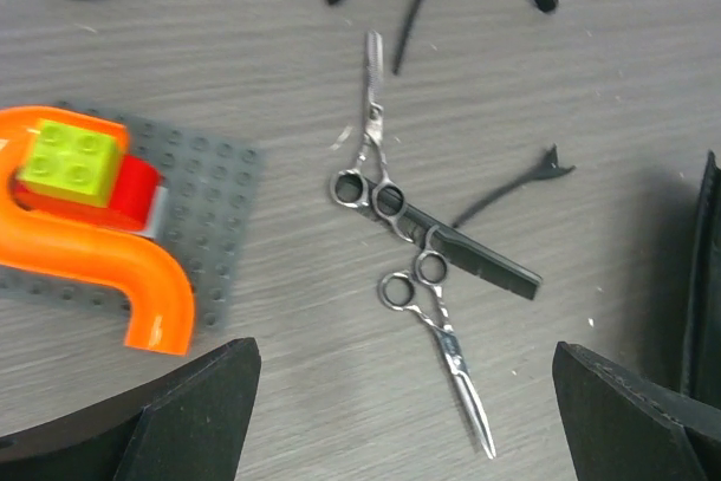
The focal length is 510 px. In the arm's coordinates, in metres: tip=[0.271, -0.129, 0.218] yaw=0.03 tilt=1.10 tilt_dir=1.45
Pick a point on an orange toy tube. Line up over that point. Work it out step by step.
Orange toy tube: at (39, 242)
Spot straight below the gripper: (319, 373)
Offset right in the picture ≈ -0.160 m
Offset up in the picture ≈ 0.068 m
Picture right, in the arm's axes = (cos(yaw), sin(yaw)) = (cos(0.03), sin(0.03)) = (1.000, 0.030)
Picture up, in the arm's axes = (-sin(yaw), cos(yaw)) = (-0.030, 1.000)
Move = offset right × picture right + offset up × picture up = -0.160 × (1.000, 0.030) + 0.068 × (-0.030, 1.000) = (-0.162, 0.063) m
Target = tip + move = (0.271, -0.129) + (-0.162, 0.063) = (0.109, -0.066) m
Distance to move = √((-0.162)² + 0.063²) = 0.174 m
Lined up to begin with (within 0.02 m)? 0.174 ≥ 0.02, so no
